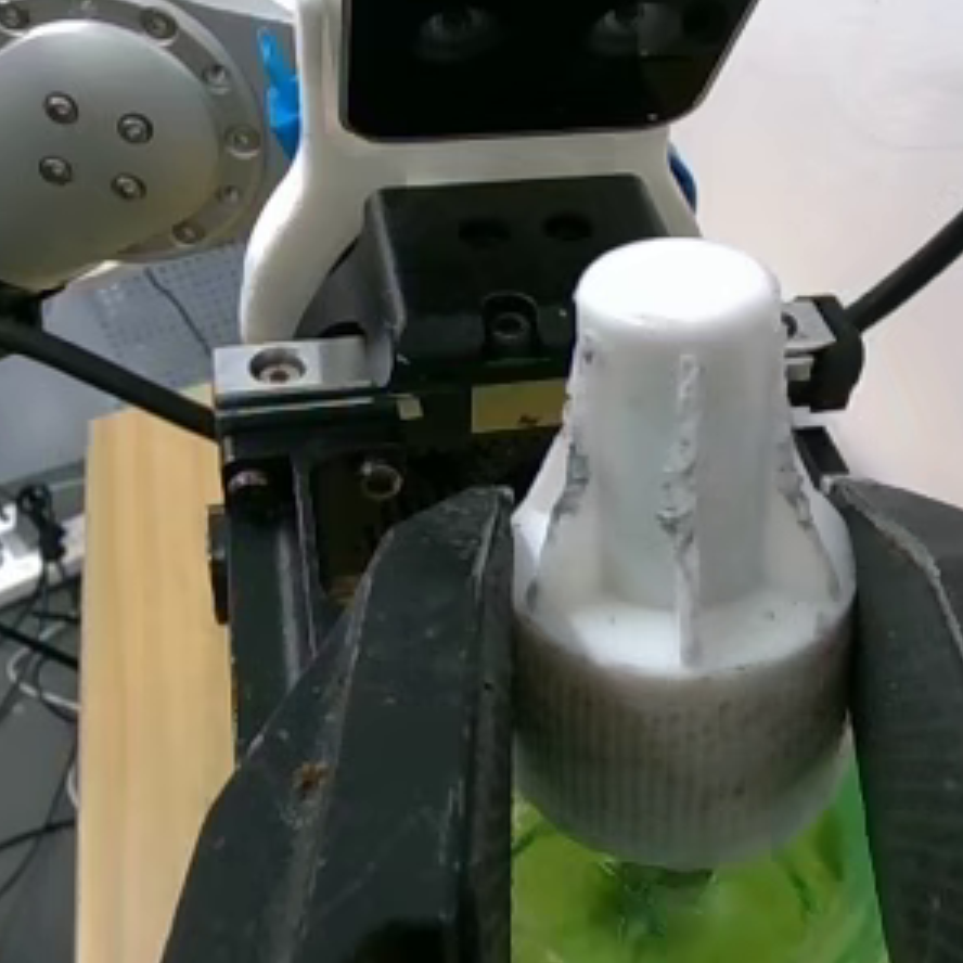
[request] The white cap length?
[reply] ~1.8 in.
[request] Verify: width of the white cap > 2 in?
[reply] No.
